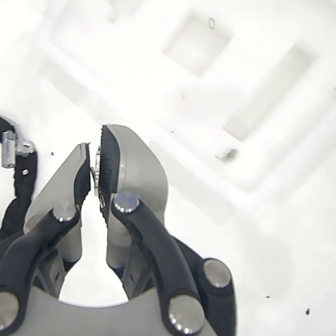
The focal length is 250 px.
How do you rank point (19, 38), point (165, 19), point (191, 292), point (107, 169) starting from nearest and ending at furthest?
point (191, 292)
point (107, 169)
point (165, 19)
point (19, 38)

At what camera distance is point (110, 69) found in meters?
0.255

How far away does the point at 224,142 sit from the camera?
0.261 meters

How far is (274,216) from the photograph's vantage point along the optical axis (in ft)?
0.987

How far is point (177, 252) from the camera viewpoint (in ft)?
0.252

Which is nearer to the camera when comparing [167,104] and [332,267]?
[167,104]

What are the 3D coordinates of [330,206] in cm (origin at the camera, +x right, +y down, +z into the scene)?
(16.5, 3.9, 29.4)

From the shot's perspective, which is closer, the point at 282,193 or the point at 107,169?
the point at 107,169

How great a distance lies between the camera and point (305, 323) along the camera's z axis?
1.035 ft

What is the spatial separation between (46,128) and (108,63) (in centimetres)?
13.1

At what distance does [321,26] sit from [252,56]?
0.061 metres

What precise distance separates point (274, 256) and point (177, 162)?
14.7 cm

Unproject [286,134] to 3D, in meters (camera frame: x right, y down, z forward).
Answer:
(0.107, -0.033, 0.254)

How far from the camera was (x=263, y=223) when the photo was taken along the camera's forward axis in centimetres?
30.3

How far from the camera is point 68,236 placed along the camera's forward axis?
0.260ft

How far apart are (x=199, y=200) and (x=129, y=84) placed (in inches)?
6.14

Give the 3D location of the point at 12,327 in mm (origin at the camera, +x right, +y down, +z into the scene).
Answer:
(-35, 37, 52)

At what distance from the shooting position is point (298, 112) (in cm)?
25.0

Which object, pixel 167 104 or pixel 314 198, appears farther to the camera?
pixel 314 198

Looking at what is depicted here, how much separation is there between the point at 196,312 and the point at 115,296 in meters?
0.315

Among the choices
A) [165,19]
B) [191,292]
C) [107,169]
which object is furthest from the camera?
[165,19]

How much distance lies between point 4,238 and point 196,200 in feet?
0.891

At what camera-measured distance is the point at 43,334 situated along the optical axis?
0.176 feet
